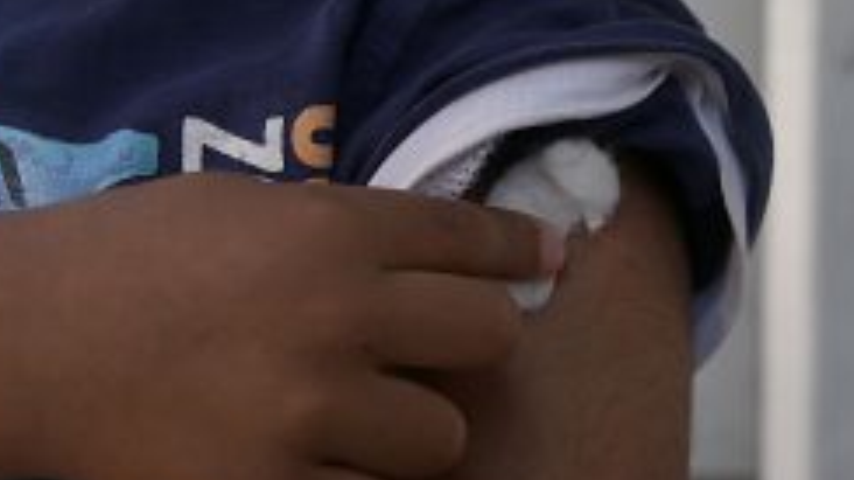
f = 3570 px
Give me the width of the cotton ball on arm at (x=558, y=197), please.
about 0.028 m
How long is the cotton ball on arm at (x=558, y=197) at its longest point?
about 0.043 m
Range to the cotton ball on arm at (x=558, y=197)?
about 0.891 m
